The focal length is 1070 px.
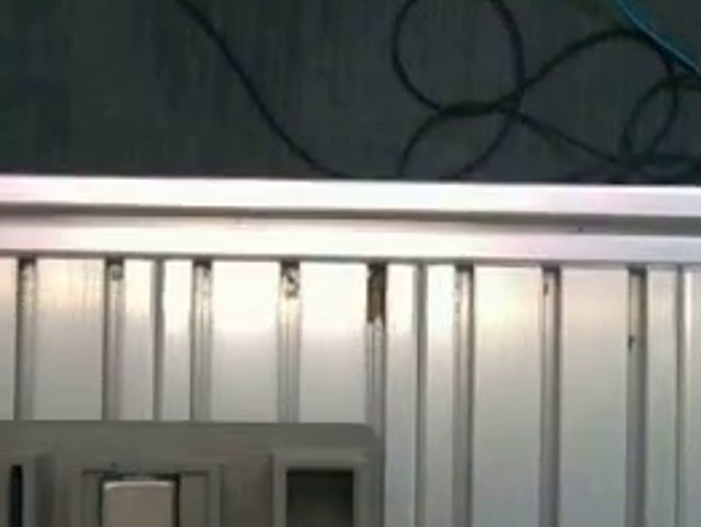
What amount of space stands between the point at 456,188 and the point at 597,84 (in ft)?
3.114

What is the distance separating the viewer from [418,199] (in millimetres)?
495

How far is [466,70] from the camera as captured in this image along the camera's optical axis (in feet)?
4.528

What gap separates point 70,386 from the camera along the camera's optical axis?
47.4 centimetres

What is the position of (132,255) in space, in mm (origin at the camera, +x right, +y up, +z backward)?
(-100, 3, -488)

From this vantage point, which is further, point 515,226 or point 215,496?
point 515,226

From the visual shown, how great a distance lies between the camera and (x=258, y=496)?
1.517 feet

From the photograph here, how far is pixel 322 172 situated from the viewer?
135.3 cm

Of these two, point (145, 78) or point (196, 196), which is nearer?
point (196, 196)

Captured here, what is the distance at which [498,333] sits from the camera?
491 millimetres

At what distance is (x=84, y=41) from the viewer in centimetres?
135.7

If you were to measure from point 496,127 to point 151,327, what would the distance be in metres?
0.953

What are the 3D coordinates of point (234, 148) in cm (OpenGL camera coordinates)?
(-14.6, 14.1, -135.0)

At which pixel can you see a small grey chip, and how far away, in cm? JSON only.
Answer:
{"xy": [135, 520], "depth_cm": 45.0}

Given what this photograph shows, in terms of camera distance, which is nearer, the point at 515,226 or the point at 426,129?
the point at 515,226

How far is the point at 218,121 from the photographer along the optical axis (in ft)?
4.438

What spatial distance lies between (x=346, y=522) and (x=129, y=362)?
0.400ft

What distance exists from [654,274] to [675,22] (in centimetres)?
99.7
